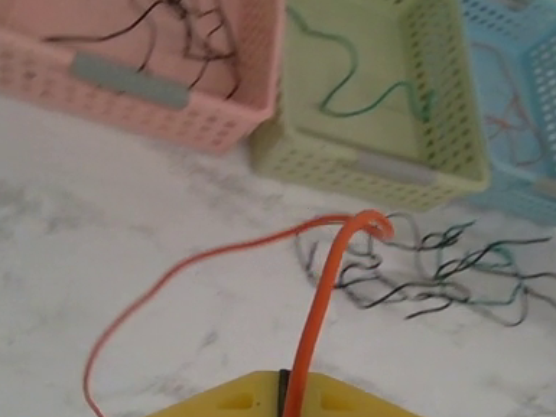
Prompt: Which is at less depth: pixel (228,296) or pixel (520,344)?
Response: pixel (228,296)

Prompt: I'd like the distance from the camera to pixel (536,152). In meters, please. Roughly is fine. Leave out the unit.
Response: 0.70

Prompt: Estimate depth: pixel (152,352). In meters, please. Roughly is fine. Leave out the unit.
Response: 0.40

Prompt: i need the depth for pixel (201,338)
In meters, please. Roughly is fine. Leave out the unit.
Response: 0.42

